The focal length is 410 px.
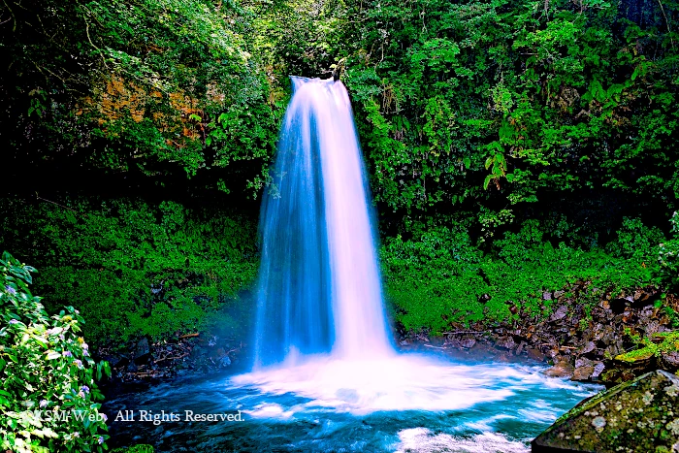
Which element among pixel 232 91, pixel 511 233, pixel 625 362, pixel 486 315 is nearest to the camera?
pixel 625 362

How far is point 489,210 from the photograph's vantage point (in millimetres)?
11359

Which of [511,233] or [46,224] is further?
[511,233]

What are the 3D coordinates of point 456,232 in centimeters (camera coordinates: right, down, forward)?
(331, 16, 1168)

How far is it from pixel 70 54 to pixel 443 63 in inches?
346

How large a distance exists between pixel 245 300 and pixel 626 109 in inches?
409

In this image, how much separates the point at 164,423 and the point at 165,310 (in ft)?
11.6

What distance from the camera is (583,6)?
1120 centimetres

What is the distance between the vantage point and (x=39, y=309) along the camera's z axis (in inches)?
114

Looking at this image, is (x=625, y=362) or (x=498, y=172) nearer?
(x=625, y=362)

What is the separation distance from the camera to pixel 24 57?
6.03 m

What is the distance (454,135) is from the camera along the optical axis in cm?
1102

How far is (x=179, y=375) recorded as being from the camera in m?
8.00

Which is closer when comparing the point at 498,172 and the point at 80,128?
the point at 80,128

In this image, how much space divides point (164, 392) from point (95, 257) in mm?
3680

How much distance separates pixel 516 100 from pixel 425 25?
3.42 metres

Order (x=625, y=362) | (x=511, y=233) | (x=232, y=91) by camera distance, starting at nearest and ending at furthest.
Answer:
(x=625, y=362)
(x=232, y=91)
(x=511, y=233)

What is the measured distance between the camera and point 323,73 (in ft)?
41.7

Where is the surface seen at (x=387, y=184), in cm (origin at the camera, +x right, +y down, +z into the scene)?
(128, -111, 1103)

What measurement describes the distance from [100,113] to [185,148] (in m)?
1.73

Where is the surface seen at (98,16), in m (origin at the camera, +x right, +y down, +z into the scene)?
(-3.41, -2.96, 5.84)

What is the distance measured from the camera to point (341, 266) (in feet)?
33.9

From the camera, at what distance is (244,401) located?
21.8 feet
